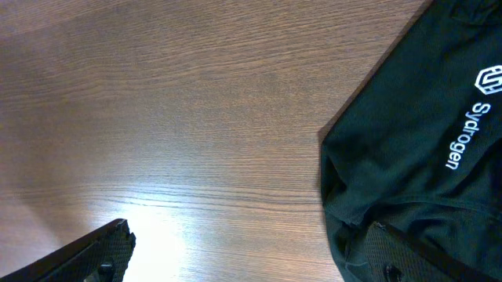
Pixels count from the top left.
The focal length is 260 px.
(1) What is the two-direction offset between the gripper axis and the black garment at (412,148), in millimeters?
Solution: right by 158, down by 38
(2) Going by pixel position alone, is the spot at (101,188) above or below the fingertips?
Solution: Above
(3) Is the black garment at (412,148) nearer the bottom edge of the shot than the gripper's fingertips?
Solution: No
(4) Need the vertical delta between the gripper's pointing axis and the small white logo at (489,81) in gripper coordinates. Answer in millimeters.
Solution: up by 28
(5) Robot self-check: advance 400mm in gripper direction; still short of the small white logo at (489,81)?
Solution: No
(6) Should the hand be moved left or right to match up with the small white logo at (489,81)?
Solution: right
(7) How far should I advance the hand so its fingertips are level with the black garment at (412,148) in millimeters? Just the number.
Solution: 150
